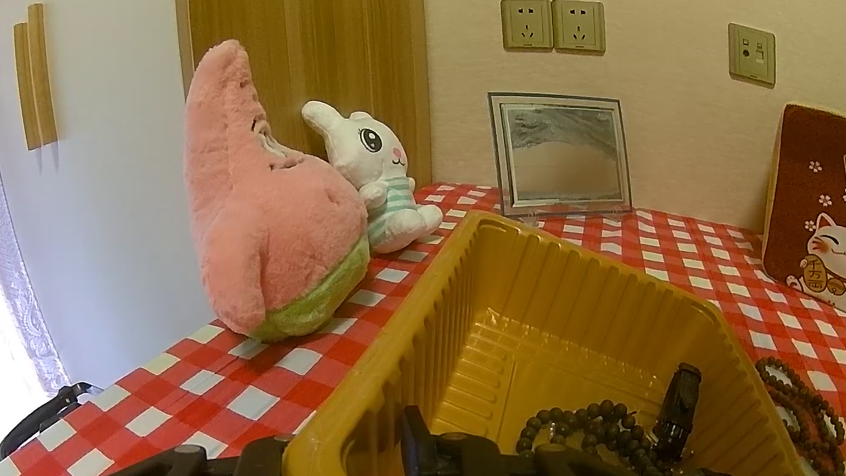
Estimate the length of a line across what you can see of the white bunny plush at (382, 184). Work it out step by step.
Real size ≈ 15.3 cm
Endpoints: (348, 118), (411, 241)
Apparent size = √((411 − 348)² + (241 − 118)²) = 138 px
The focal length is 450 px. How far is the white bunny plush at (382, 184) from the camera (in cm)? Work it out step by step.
Depth = focal length × real size / apparent size = 450 × 15.3 / 138 = 49.9 cm
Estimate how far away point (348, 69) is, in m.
0.531
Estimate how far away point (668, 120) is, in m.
0.563
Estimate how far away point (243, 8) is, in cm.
36.2
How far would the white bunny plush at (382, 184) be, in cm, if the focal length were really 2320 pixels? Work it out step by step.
Depth = focal length × real size / apparent size = 2320 × 15.3 / 138 = 257.2 cm
